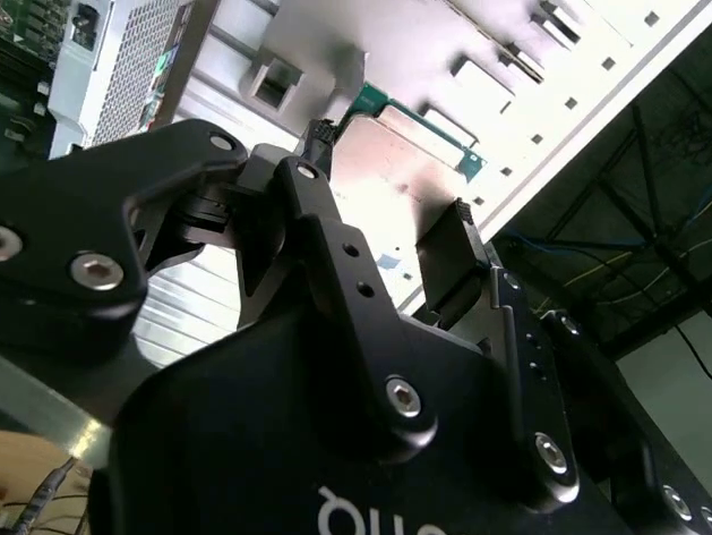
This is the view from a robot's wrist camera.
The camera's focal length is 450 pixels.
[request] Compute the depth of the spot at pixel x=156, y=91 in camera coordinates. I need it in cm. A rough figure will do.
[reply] 35cm
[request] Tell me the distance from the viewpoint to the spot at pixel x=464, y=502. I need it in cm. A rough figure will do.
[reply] 7cm
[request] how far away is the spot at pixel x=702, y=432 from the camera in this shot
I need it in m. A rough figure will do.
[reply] 1.21m
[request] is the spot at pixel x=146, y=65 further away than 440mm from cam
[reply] nope
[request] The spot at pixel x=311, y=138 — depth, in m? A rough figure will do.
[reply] 0.14m
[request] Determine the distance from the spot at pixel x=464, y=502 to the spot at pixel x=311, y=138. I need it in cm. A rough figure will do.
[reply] 11cm
